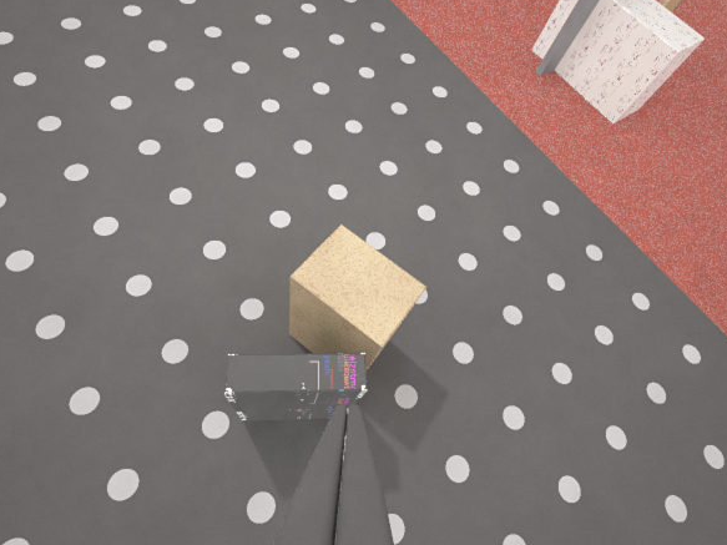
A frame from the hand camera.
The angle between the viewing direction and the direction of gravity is 28°.
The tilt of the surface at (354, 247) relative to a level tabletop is 0°.
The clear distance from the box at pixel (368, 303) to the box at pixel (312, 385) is 0.7 centimeters.
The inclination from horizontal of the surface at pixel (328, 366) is 0°.
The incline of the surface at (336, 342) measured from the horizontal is 90°.
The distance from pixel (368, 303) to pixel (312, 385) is 4.6 centimeters.
